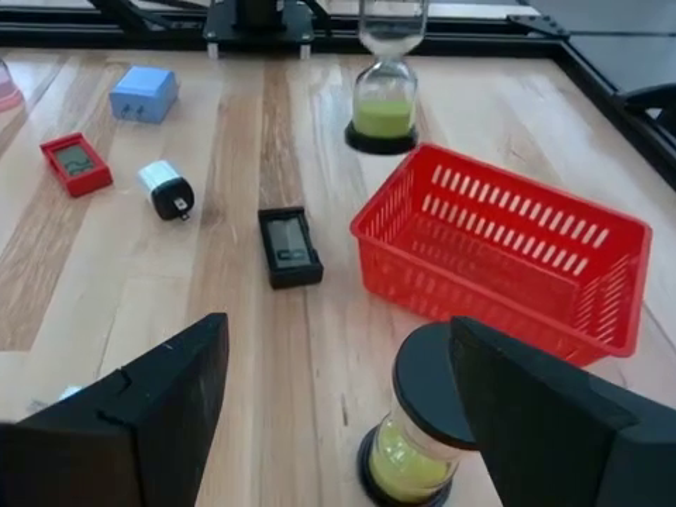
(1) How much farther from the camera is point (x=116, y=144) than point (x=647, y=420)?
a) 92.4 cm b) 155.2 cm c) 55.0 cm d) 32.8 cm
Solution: d
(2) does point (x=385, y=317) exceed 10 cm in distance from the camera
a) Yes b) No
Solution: a
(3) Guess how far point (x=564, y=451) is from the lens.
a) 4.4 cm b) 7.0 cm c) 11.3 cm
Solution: b
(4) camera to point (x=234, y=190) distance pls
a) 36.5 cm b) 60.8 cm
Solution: a
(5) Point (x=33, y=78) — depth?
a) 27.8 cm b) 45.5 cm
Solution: b
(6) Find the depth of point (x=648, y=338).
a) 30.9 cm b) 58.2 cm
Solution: a
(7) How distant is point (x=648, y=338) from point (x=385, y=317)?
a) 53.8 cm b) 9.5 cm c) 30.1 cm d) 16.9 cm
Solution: d
